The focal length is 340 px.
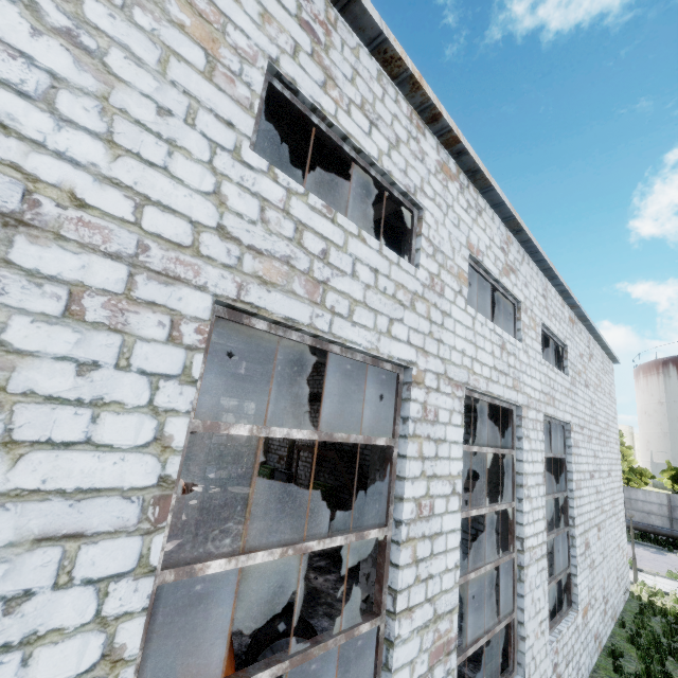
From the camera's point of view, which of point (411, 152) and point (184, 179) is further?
point (411, 152)

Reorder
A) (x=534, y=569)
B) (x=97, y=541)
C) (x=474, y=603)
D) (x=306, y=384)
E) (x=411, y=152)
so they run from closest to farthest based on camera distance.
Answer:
1. (x=97, y=541)
2. (x=411, y=152)
3. (x=534, y=569)
4. (x=474, y=603)
5. (x=306, y=384)

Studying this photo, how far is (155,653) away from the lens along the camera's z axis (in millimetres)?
5074

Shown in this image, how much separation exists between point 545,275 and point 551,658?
9.46m

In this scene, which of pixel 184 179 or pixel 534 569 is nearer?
pixel 184 179

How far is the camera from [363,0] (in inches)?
165

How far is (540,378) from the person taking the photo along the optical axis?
890 centimetres

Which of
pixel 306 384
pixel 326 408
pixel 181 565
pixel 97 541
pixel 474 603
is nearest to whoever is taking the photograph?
pixel 97 541

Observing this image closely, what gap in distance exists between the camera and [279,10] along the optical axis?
3543 millimetres

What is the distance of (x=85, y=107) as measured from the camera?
2.25 metres

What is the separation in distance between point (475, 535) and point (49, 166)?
15041 mm

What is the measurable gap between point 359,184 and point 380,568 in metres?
6.61

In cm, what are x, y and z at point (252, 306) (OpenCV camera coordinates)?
(-77, -29, 301)

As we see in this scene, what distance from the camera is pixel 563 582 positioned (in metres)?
10.2

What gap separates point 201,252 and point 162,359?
2.96 ft

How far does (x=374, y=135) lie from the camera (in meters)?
4.55

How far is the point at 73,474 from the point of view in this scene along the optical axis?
6.69 ft

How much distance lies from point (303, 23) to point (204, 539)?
57.7 ft

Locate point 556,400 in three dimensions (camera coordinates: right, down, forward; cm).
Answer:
(629, 179, 980)

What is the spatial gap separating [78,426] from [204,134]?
242 centimetres

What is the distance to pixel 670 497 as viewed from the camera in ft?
90.9

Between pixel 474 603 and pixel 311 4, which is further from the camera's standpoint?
pixel 474 603

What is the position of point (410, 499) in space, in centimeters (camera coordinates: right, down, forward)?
(93, 208, 440)
